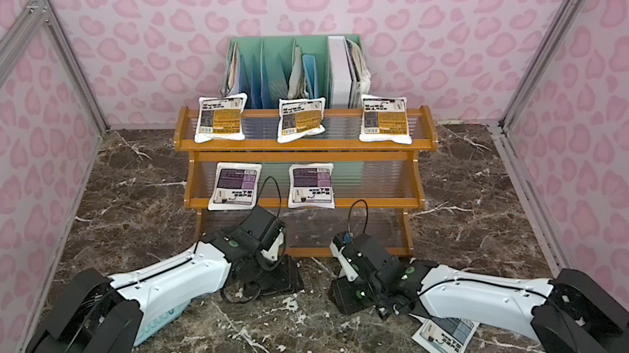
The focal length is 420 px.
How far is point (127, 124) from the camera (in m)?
1.28
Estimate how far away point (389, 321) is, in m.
0.88
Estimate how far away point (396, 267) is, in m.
0.71
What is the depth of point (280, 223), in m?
0.73
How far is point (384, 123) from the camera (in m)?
0.81
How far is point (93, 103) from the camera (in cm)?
119.2
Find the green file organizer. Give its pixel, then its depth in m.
(334, 68), 0.976 m
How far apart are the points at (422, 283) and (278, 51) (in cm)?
68.2
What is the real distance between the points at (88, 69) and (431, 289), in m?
0.99
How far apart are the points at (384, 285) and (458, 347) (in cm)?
28.3
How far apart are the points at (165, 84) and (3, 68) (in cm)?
42.6
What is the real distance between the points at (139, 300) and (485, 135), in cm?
107.4
